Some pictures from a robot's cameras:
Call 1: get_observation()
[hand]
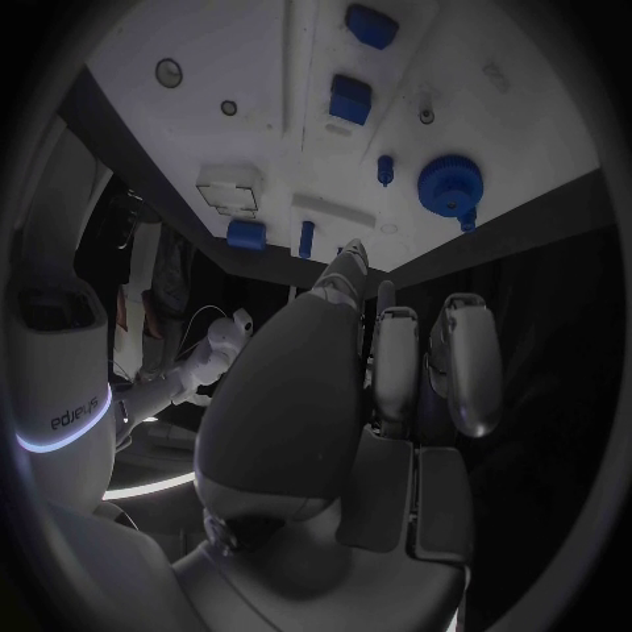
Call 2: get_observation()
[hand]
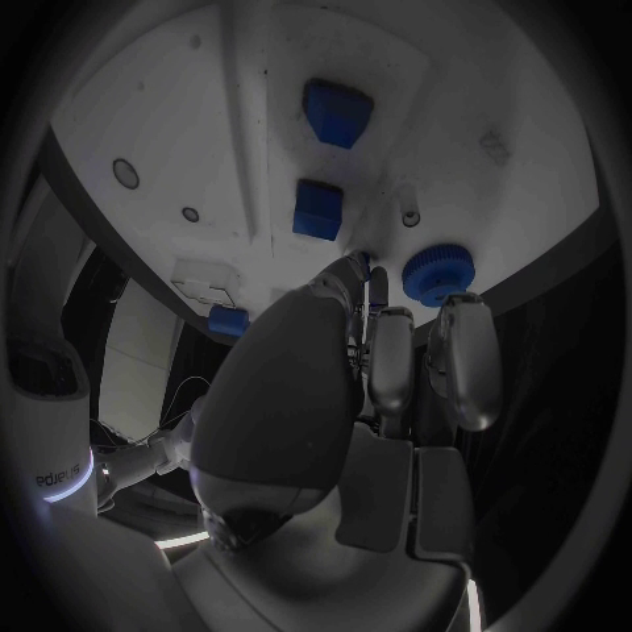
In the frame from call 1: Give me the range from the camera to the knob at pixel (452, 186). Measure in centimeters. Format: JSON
{"result_cm": 10.9}
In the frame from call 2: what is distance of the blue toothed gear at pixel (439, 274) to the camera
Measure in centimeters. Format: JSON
{"result_cm": 11.4}
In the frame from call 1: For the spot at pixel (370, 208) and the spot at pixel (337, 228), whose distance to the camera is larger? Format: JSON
{"result": "spot at pixel (337, 228)"}
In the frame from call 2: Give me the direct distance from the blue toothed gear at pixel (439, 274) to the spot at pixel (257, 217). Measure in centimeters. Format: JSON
{"result_cm": 13.3}
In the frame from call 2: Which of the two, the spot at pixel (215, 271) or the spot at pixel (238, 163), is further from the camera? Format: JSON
{"result": "spot at pixel (215, 271)"}
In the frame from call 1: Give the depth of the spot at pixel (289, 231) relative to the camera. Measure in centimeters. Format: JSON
{"result_cm": 28.6}
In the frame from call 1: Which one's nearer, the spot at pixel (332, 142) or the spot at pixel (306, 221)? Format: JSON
{"result": "spot at pixel (332, 142)"}
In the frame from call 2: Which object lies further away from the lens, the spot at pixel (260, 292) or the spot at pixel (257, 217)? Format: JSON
{"result": "spot at pixel (260, 292)"}
